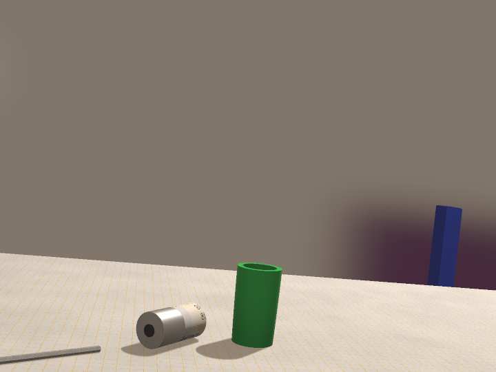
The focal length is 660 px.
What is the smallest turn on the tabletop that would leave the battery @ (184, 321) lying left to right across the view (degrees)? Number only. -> 58
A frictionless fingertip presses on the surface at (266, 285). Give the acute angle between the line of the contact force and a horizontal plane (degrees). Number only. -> 1
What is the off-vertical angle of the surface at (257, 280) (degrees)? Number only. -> 1
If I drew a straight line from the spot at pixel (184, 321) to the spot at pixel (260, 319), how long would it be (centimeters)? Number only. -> 5.7
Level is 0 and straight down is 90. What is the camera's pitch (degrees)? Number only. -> 2
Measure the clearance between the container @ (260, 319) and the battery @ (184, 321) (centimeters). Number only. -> 2.1
